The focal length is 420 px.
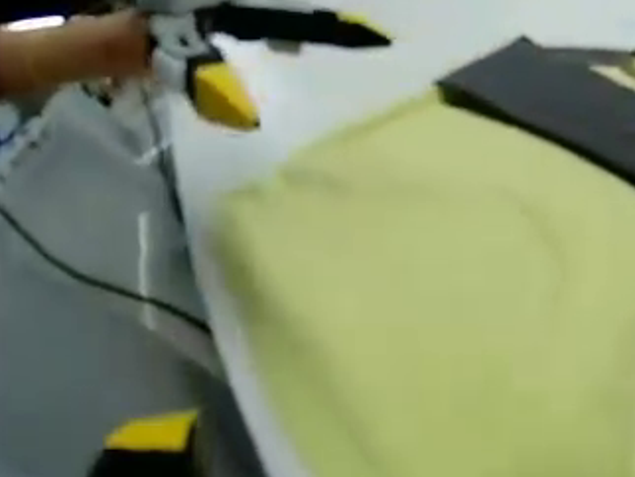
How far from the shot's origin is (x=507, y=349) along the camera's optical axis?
6.73 inches

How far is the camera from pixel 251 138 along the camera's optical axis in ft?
1.545

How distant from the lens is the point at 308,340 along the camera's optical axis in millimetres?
227

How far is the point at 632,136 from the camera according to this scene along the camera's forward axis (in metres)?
0.224

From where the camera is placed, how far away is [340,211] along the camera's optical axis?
29.8 centimetres

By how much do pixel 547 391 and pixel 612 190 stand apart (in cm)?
14.2

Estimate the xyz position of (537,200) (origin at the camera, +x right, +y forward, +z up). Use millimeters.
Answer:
(134, 228, 24)

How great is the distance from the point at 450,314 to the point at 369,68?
40.0 cm

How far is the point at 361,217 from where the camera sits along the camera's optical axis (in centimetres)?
28.3

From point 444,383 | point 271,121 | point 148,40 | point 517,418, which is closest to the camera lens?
point 517,418

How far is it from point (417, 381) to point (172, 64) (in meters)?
0.215

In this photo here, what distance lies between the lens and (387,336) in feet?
0.677

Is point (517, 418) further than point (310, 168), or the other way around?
point (310, 168)

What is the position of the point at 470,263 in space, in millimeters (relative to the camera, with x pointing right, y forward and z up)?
(84, 217, -14)

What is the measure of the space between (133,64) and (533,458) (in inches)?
14.15

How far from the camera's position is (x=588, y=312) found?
16.3 cm

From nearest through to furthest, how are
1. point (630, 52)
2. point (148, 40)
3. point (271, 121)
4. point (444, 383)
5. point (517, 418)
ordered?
point (517, 418)
point (444, 383)
point (148, 40)
point (630, 52)
point (271, 121)

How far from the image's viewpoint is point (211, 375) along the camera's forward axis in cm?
25.3

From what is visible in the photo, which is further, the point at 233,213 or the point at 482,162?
the point at 233,213

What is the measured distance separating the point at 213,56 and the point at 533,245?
0.213 meters

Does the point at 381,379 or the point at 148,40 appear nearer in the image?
the point at 381,379

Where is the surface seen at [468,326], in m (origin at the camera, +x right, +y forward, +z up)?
(0.072, 0.189, -0.044)

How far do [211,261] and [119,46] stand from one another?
0.187 meters
